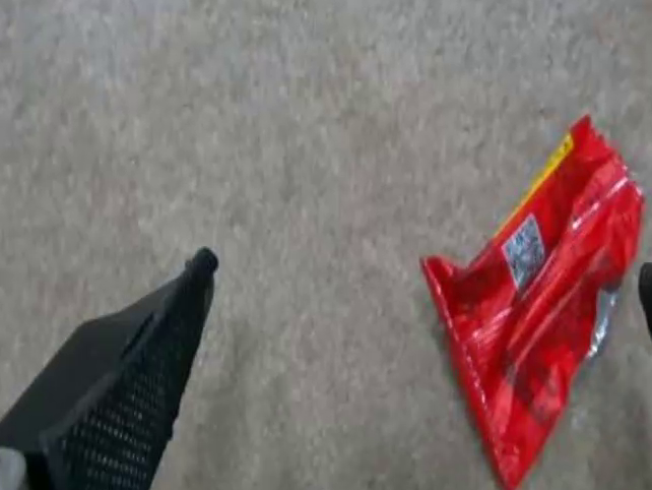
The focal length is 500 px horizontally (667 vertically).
Is the distance from the camera to the spot at column 45, row 258 greater than the distance to the spot at column 637, row 178? (yes/no)
Yes
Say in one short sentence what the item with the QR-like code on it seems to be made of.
It seems to be made of thin, shiny plastic film.
Let me know whether the red wrapper near column 538, row 313 is farther from the camera than 6.7 centimetres. (yes/no)
Yes
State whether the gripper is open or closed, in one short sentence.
The gripper is open.
Can you tell how far the spot at column 529, row 19 is from the camera? No need to be exact. Say it as you would aloud.
Seventeen centimetres
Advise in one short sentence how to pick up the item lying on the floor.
Pinch it gently across its raised middle, since it is light and flexible.
How far is it from the spot at column 45, row 258 over to the red wrapper near column 538, row 313? No need to be exact. Say it as you would aloud.
Seventeen centimetres
